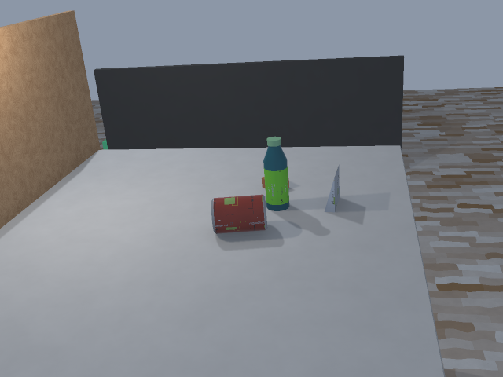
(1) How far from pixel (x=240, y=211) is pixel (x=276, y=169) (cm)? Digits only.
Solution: 14
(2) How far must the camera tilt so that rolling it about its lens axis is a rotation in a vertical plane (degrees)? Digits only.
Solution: 23
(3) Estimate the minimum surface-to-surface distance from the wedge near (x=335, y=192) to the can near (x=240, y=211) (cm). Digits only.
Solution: 13
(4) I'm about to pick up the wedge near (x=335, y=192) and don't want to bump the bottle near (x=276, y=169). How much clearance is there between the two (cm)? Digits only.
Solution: 8
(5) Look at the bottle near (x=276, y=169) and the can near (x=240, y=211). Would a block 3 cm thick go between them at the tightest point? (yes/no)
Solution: Yes.
